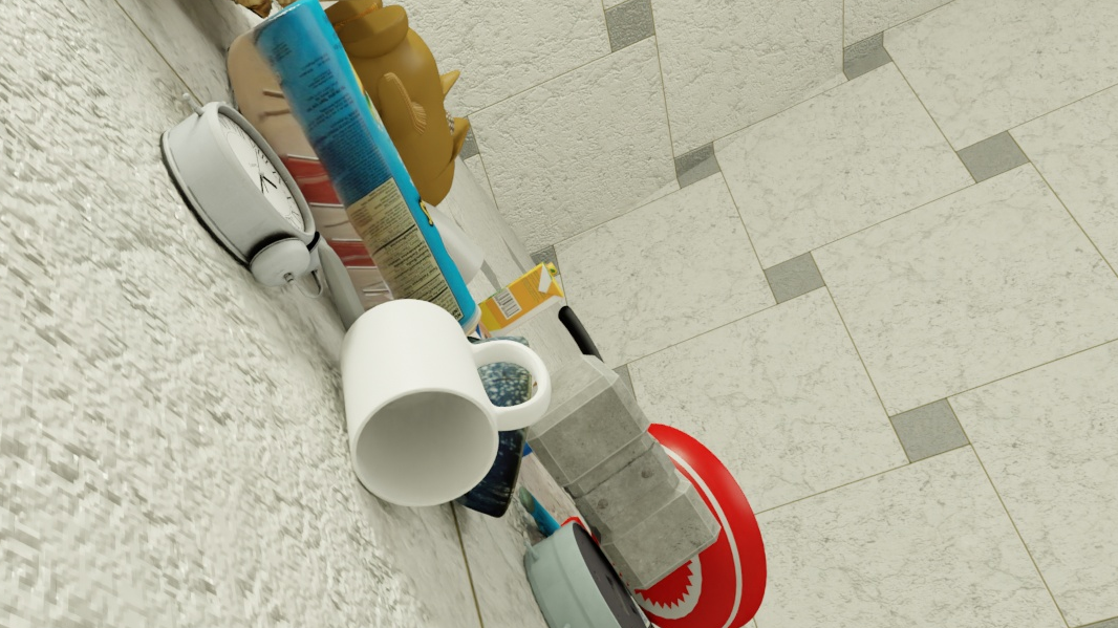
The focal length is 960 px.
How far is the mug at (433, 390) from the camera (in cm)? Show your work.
Endpoints: (343, 402), (550, 402)
Real size ≈ 11.1 cm
Apparent size = 550 - 343 = 207 px
Distance = focal length × real size / apparent size = 960 × 11.1 / 207 = 51.5 cm
